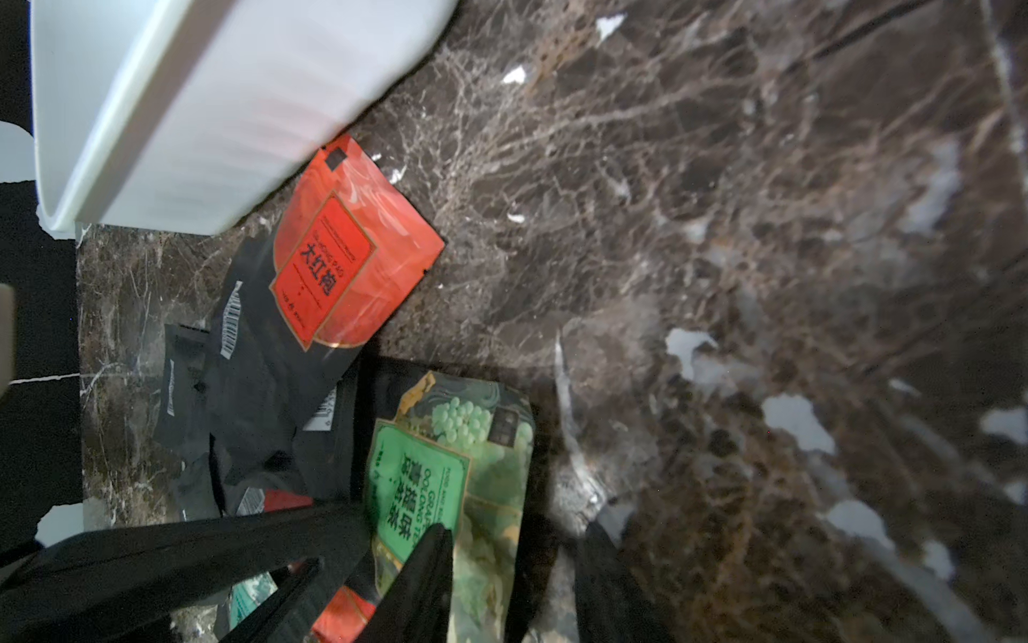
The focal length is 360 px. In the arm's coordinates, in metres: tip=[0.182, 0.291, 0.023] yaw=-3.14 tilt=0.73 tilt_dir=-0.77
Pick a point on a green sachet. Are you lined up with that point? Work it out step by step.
Green sachet: at (444, 445)
Where the gripper would land if lowered vertically: (510, 535)
Gap right in the picture ≈ -0.022 m
Gap up in the picture ≈ 0.018 m
Picture right, in the arm's axes = (cos(yaw), sin(yaw)) = (cos(-3.14), sin(-3.14)) = (-1.000, -0.002)
Picture up, in the arm's axes = (-sin(yaw), cos(yaw)) = (0.002, -1.000)
Move = gap right × picture right + gap up × picture up = -0.022 × (-1.000, -0.002) + 0.018 × (0.002, -1.000) = (0.022, -0.018) m
New position = tip + move = (0.182, 0.291) + (0.022, -0.018) = (0.204, 0.273) m
Length of the move = √(0.022² + (-0.018)²) = 0.028 m
Lined up (within 0.02 m)? 0.028 ≥ 0.02, so no
